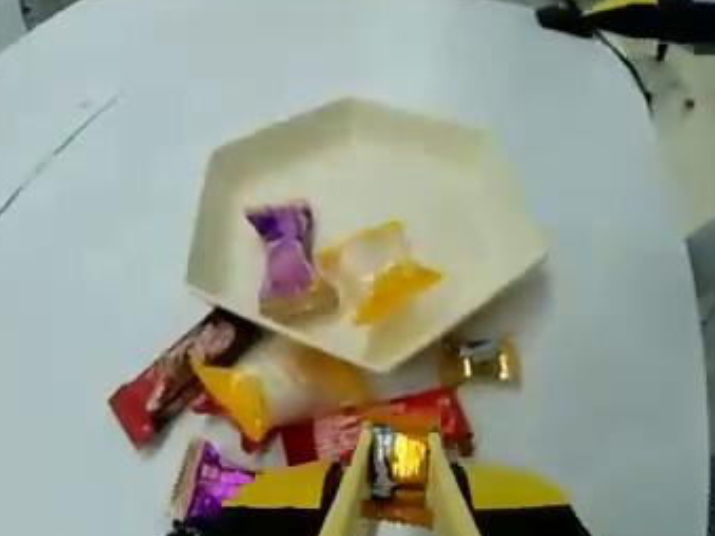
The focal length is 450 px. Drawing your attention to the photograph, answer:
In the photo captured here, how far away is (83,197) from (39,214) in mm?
48

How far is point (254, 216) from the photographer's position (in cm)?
26.8

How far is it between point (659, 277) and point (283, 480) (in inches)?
11.13

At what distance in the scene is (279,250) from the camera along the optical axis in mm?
243

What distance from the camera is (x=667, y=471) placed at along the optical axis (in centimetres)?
17.8

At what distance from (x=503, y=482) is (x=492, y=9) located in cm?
68.5

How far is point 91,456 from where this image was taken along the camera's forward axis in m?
0.194

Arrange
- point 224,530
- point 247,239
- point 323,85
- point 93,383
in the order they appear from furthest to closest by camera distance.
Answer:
point 323,85
point 247,239
point 93,383
point 224,530

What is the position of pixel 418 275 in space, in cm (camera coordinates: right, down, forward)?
(3.1, 0.4, 22.3)

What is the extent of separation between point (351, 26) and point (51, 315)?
0.475 metres

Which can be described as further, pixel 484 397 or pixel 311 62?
pixel 311 62

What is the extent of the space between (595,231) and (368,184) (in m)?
0.167

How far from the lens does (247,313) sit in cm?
21.0

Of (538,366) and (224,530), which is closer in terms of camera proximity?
(224,530)

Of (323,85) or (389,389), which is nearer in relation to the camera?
(389,389)

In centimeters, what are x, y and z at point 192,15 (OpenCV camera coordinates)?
(-26.5, -39.4, 58.8)

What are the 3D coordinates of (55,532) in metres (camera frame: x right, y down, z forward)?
(-0.164, 0.138, 0.165)

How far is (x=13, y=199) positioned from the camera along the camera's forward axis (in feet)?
1.083

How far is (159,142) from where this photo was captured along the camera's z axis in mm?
363

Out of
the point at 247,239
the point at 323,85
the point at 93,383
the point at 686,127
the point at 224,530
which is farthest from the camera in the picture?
the point at 686,127

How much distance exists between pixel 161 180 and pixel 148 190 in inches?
0.55

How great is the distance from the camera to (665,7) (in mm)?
171

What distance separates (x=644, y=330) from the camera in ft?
0.766
